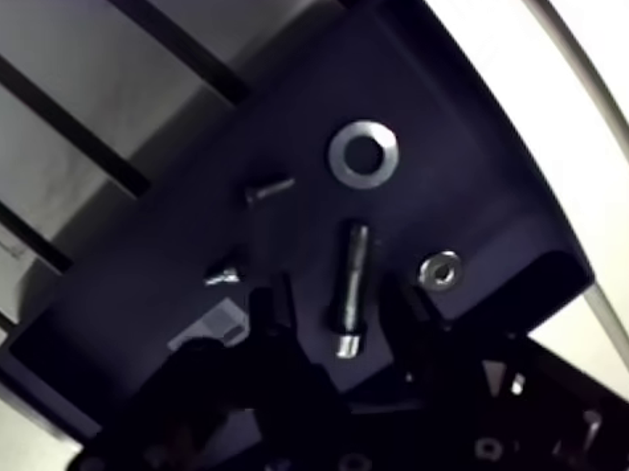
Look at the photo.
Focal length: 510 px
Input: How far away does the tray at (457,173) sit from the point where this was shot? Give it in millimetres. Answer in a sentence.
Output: It's 175 millimeters away.
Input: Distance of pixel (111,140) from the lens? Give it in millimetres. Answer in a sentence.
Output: Pixel (111,140) sits about 167 millimeters away.
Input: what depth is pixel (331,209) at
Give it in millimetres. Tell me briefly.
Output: Depth: 177 millimeters.
